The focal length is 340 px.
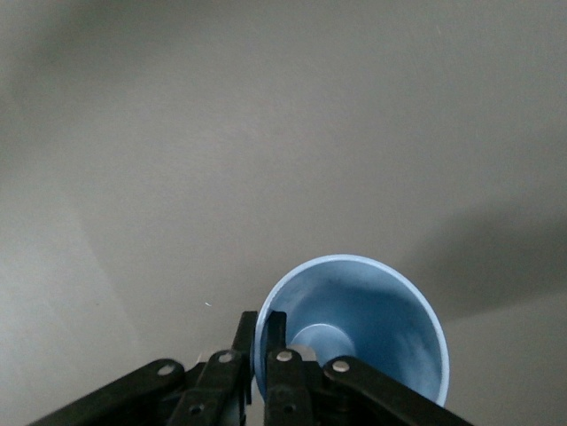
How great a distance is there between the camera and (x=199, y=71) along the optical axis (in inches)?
14.03

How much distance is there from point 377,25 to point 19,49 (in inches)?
17.48

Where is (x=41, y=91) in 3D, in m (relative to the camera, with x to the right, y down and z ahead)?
(-0.315, -0.160, 0.437)

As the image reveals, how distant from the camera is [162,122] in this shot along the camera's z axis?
1.262 ft

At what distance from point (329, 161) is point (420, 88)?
100 mm

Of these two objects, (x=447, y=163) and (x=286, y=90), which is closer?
(x=447, y=163)

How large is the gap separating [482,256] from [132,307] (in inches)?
16.70

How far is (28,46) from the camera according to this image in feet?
1.402

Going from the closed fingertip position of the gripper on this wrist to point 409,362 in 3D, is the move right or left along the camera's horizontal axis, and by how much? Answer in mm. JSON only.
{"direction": "right", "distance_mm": 69}

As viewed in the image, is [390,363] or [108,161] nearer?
[390,363]

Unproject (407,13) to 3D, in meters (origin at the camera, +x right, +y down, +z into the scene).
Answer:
(0.100, -0.168, 0.282)

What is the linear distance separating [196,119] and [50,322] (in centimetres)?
41.6

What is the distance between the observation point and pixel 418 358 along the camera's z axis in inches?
6.15

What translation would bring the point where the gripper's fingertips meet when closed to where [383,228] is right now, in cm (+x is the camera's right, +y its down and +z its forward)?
(10.2, -5.1, 16.1)

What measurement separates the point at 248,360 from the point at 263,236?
246mm

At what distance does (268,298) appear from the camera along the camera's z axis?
153 millimetres

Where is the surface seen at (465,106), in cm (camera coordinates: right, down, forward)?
(14.8, -9.1, 28.1)

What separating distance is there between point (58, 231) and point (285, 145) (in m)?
0.362

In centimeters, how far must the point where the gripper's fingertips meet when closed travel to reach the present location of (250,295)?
23.2

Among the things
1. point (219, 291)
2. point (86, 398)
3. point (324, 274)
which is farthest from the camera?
point (219, 291)

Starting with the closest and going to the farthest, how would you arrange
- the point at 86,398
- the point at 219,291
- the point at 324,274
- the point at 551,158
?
the point at 86,398 → the point at 324,274 → the point at 551,158 → the point at 219,291

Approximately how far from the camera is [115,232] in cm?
44.5

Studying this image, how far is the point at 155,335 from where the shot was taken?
0.459 m

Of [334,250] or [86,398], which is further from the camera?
[334,250]

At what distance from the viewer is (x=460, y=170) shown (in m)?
0.292

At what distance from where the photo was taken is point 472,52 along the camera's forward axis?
0.272m

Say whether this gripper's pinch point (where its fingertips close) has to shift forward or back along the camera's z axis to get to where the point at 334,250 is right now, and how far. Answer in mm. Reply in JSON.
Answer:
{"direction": "forward", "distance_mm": 182}
